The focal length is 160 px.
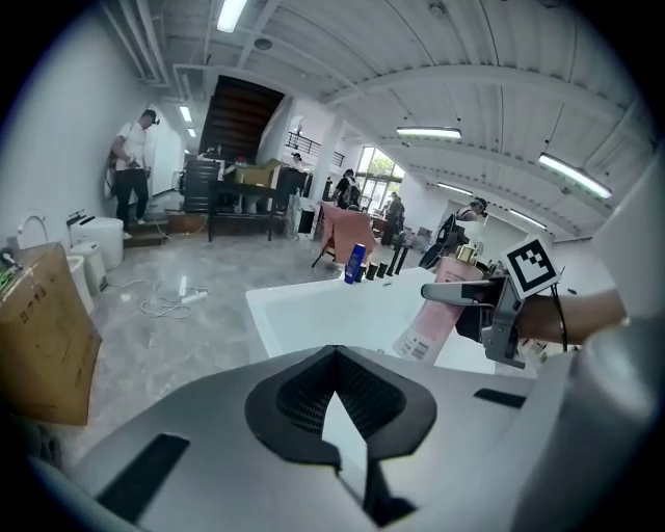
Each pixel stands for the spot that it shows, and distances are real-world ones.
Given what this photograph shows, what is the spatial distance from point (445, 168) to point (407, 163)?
4.089 feet

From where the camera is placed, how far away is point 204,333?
813 mm

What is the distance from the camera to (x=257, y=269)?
1.680 m

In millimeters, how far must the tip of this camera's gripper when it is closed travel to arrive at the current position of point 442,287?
174

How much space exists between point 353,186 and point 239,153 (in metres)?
3.174

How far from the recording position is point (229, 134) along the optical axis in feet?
8.792

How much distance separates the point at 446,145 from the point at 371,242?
3011mm

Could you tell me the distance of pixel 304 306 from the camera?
562 millimetres

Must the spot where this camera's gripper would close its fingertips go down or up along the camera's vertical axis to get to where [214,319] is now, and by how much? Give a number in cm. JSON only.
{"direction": "down", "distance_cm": 32.4}

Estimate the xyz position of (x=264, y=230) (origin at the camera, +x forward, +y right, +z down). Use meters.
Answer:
(2.981, -1.377, -0.735)

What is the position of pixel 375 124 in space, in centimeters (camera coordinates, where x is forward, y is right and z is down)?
(279.0, 97.7, -325.4)

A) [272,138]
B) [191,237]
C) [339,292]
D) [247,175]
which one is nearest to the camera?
[339,292]

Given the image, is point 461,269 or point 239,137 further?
point 239,137

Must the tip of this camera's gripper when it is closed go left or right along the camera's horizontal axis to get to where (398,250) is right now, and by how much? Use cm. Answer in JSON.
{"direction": "right", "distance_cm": 38.7}

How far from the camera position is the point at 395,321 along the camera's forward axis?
1179 millimetres

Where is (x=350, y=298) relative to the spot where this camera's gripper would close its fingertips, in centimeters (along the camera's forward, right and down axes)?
(60.9, 7.5, 9.7)

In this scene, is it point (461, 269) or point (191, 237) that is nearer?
point (461, 269)

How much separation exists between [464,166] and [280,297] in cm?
505.3

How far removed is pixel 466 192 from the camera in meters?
3.595

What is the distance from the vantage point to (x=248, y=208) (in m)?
2.625

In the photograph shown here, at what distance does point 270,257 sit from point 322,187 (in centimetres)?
203.9

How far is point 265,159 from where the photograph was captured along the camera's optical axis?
9.933 ft

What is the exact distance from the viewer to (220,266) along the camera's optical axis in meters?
1.511

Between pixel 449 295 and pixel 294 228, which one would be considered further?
pixel 294 228

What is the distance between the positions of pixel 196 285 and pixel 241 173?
1.975 metres

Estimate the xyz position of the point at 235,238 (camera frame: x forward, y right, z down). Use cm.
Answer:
(225.7, -155.4, -44.9)

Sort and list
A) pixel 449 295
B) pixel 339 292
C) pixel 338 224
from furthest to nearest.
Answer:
pixel 338 224 → pixel 339 292 → pixel 449 295
